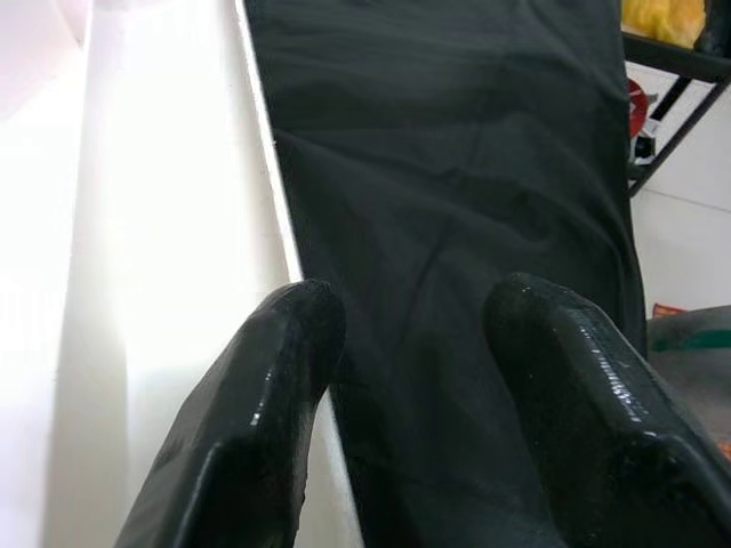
> What depth does the camera see point <152, 244> at? [inches]
6.0
> What depth does the camera see point <513, 357> at? [inches]
3.5
> What depth does the camera see point <524, 395> at? [inches]
3.3
> What depth does the camera see point <218, 264> at? [inches]
6.0
> What depth does the camera see point <139, 246> at? [inches]
6.0
> What depth does the camera see point <568, 468> at? [inches]
2.6
